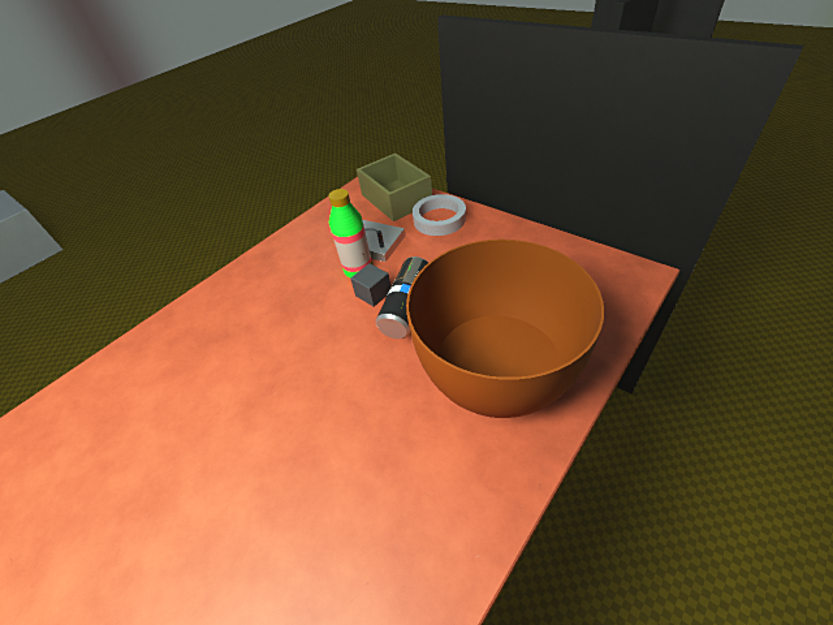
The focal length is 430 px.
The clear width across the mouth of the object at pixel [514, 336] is 8.6 in.
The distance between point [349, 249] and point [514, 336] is 11.6 in.
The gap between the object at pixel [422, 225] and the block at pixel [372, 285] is 5.9 in.
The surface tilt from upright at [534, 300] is 18°.
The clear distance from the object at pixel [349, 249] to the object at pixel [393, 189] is 4.6 in.
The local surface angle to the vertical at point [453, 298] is 15°.
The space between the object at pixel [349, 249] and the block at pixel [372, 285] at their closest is 0.9 in.
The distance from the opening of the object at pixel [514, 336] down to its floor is 4.8 in.
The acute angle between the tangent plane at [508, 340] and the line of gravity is 90°.
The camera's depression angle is 47°.
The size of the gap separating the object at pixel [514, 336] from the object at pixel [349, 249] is 6.7 in.
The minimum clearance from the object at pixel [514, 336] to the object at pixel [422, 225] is 7.7 in.
